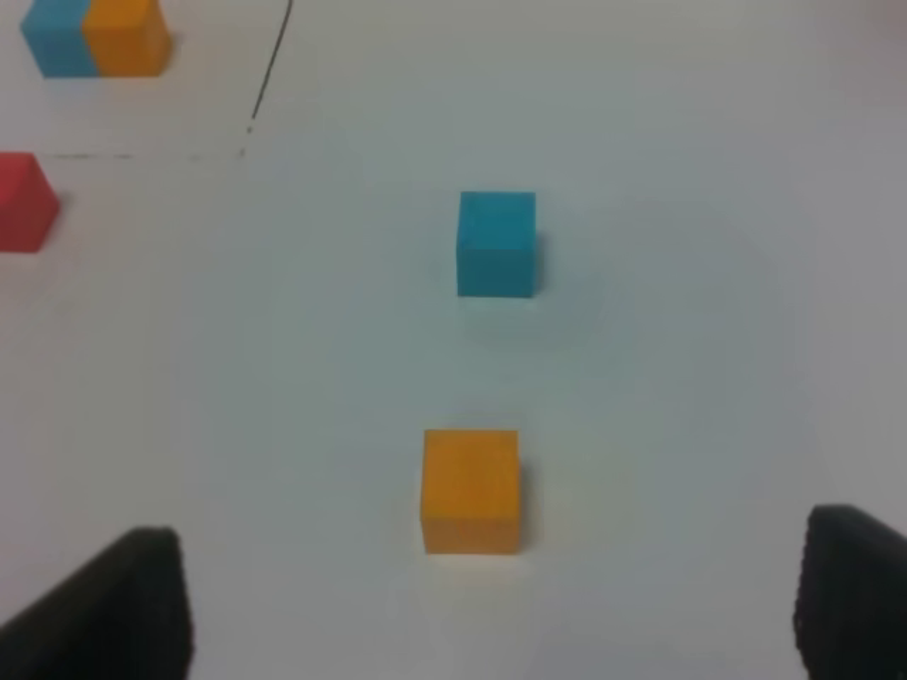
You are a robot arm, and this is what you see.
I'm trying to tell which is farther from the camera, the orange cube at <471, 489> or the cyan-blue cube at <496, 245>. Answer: the cyan-blue cube
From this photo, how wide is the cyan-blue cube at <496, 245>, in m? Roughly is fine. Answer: roughly 0.04m
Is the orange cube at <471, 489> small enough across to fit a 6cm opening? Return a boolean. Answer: true
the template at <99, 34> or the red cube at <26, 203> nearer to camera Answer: the red cube
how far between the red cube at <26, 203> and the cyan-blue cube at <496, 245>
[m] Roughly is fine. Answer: roughly 0.23m
